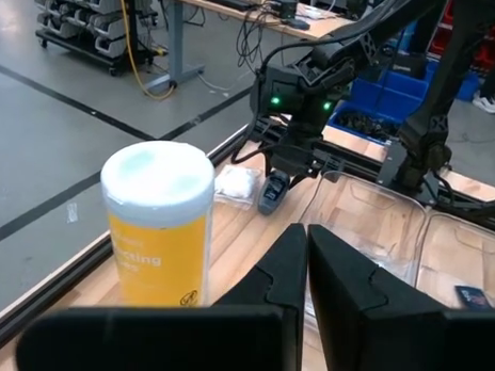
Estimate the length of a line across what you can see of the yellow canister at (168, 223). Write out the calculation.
Real size ≈ 9.4 cm
Endpoints: (110, 223), (210, 223)
Apparent size = 210 - 110 = 100 px
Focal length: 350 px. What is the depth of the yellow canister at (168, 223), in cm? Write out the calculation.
Distance = focal length · real size / apparent size = 350 · 9.4 / 100 = 32.9 cm
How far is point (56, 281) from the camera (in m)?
0.438
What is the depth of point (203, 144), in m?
2.302
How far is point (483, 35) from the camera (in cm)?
53.4
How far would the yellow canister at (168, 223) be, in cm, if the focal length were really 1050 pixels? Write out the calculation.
Distance = focal length · real size / apparent size = 1050 · 9.4 / 100 = 98.7 cm
